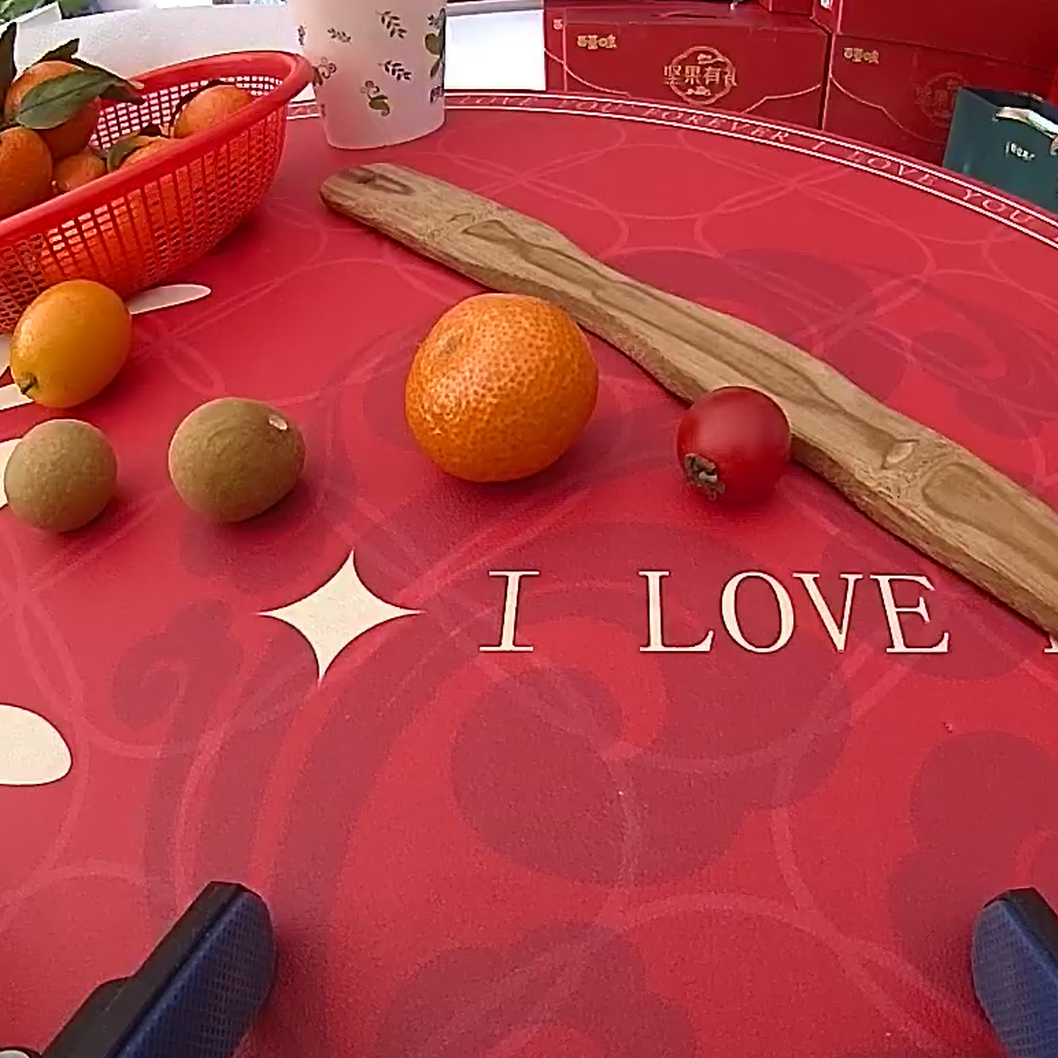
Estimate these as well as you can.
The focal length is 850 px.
(1) If this photo were printed on clear film and viewed from the front, would the tangerine located at column 502, row 384 be on the left or right of the red fruit located at column 731, row 440?
Solution: left
(2) Which direction, right or left, should a viewer glance to move from the tangerine located at column 502, row 384 over to the red fruit located at column 731, row 440 in this picture?
Solution: right
(3) Would the centre of the photo get closer to the paper cup if the paper cup were nudged slightly rightward?
Solution: yes
(4) If the photo is cropped starting at the upper edge, would the paper cup be removed before the red fruit located at column 731, row 440?
Solution: yes
(5) If I flick the paper cup sideways toward whichever left-or-right border of the image is farthest, does it go left or right?
Solution: right
